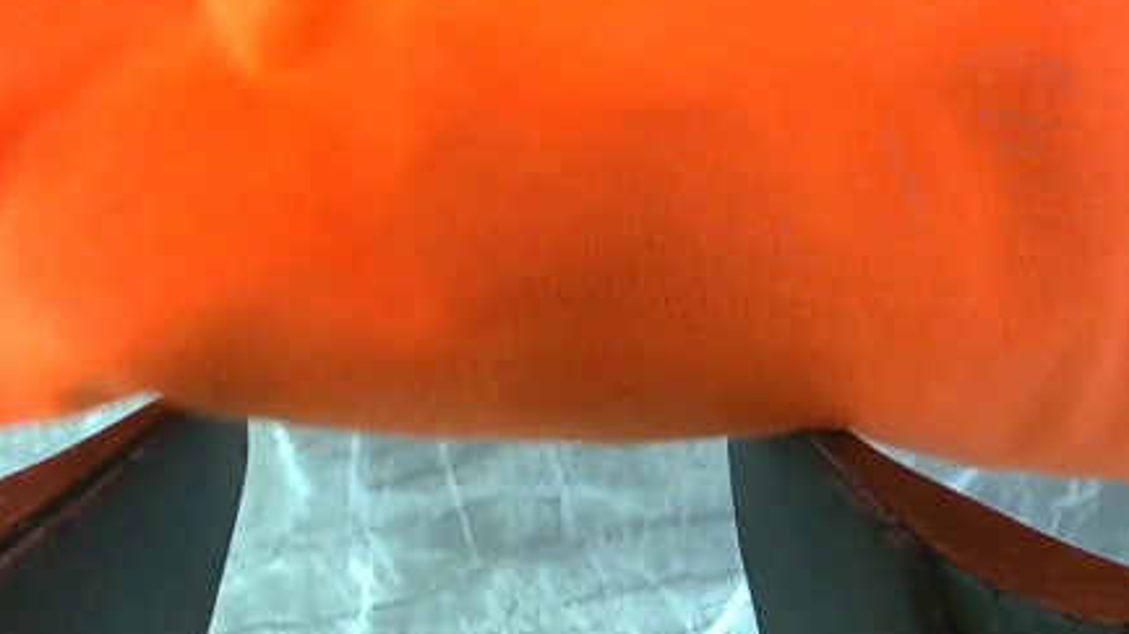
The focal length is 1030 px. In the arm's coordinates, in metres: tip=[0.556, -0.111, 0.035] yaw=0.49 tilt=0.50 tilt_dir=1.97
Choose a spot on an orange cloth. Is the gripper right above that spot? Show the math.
Orange cloth: pixel (517, 43)
Where the gripper would land: (482, 398)
Error right in the picture ≈ 0.005 m
Error up in the picture ≈ 0.052 m
Picture right, in the arm's axes = (cos(yaw), sin(yaw)) = (cos(0.49), sin(0.49)) = (0.882, 0.471)
Picture up, in the arm's axes = (-sin(yaw), cos(yaw)) = (-0.471, 0.882)
Move = error right × picture right + error up × picture up = 0.005 × (0.882, 0.471) + 0.052 × (-0.471, 0.882) = (-0.020, 0.048) m
Target = tip + move = (0.556, -0.111) + (-0.020, 0.048) = (0.536, -0.063) m
Length of the move = √((-0.020)² + 0.048²) = 0.052 m
Lined up (within 0.02 m)? 0.052 ≥ 0.02, so no
